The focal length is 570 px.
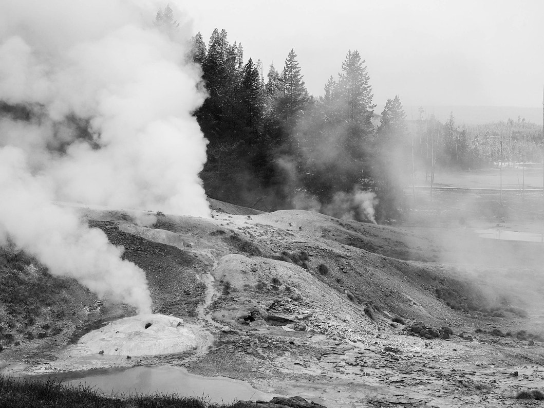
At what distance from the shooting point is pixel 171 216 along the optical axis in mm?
27845

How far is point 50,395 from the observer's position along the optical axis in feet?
34.6

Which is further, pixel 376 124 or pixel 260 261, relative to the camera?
pixel 376 124

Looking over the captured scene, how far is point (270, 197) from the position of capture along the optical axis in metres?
58.9

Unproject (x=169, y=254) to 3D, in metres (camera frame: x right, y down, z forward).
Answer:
(-4.41, 2.15, 24.29)

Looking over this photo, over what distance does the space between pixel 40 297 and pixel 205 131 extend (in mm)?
38441

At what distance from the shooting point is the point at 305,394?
15220 millimetres

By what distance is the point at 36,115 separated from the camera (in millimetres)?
32028

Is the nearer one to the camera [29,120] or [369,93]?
[29,120]

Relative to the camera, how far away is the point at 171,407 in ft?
37.6

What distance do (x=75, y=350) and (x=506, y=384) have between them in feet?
41.3

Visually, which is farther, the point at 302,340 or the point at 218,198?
the point at 218,198

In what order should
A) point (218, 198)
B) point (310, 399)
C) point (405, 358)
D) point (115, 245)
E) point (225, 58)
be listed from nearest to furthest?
point (310, 399), point (405, 358), point (115, 245), point (218, 198), point (225, 58)

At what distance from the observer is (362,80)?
6221 cm

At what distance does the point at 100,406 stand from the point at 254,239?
62.5 feet

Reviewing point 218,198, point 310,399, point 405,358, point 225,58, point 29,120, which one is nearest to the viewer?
point 310,399

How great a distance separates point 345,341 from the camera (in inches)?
786

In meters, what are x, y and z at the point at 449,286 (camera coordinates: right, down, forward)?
(9.88, 4.61, 33.65)

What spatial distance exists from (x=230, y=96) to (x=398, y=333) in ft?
134

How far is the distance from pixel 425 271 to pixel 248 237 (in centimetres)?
1133

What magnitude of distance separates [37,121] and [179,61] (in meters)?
8.97

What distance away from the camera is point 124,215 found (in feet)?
84.8

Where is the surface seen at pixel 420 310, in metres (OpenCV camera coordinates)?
(6.89, 4.97, 28.07)
